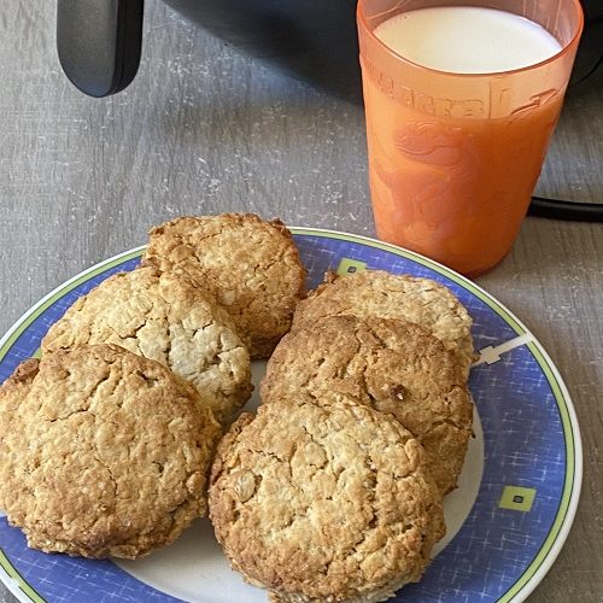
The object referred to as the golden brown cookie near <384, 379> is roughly 7.0 cm long.
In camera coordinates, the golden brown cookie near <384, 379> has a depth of 55.1 cm.
